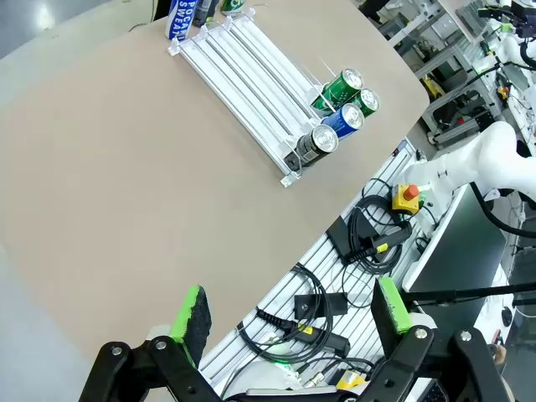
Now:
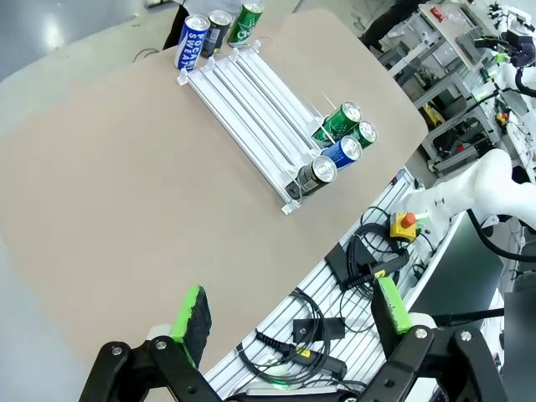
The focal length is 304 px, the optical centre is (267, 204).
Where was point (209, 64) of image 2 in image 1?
[202, 32]
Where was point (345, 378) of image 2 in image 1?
[348, 355]
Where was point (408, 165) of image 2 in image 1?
[409, 136]
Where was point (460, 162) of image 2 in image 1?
[460, 135]
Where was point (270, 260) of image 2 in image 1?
[269, 235]
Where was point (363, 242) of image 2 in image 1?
[365, 215]
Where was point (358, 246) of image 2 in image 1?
[360, 219]
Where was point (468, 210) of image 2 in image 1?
[471, 183]
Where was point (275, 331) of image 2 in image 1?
[276, 307]
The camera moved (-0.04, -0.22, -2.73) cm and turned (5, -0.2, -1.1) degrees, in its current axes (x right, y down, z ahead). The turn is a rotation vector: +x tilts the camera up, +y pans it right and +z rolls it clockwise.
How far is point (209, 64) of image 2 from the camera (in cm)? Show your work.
Same point in image 1: (202, 32)
Lens distortion: too large to triangulate
Estimated depth ≈ 63.2 cm
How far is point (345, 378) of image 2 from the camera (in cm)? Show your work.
Same point in image 1: (348, 355)
Lens distortion: too large to triangulate
Estimated depth ≈ 71.4 cm
